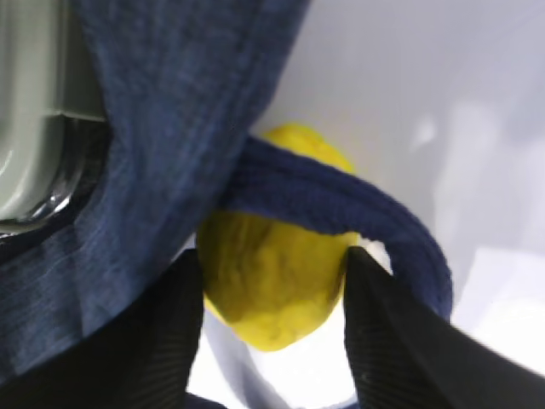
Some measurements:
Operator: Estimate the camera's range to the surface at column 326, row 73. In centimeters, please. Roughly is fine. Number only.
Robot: 15
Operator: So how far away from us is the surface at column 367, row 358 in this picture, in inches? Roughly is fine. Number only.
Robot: 4
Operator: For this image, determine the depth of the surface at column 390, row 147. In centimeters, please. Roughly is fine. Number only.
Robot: 14
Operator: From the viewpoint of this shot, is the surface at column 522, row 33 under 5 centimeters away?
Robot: no
